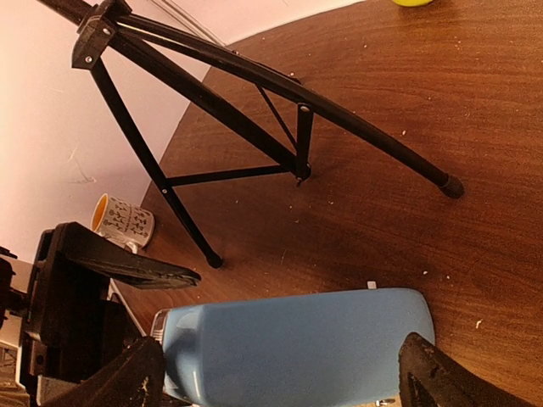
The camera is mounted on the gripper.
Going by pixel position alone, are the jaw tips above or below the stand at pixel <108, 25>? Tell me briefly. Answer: In the shot, the jaw tips are below the stand at pixel <108, 25>.
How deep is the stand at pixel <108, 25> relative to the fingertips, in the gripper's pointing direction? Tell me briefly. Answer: Still 0.113 m.
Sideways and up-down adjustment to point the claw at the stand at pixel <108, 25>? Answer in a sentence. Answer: Move the gripper 0.112 m to the left and 0.136 m up.
